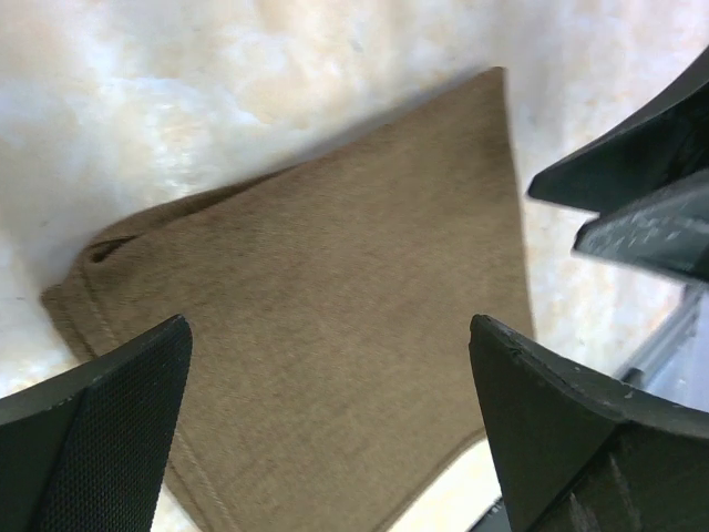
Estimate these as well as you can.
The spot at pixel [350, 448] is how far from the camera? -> About 26.4 centimeters from the camera.
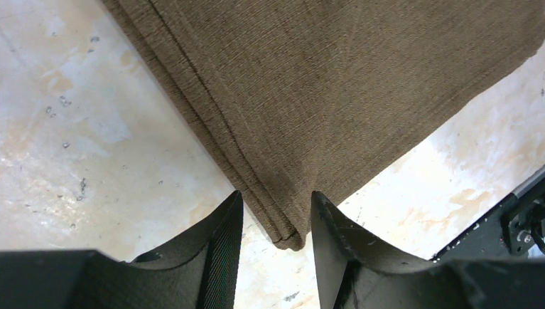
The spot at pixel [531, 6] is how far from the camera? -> About 20.2 centimeters from the camera.
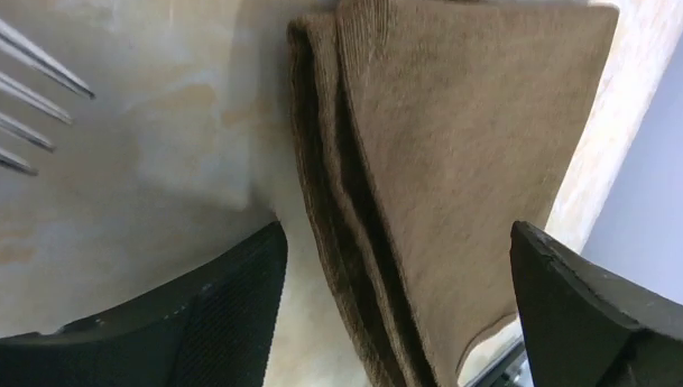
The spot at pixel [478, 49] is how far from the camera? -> About 18.3 centimeters from the camera.
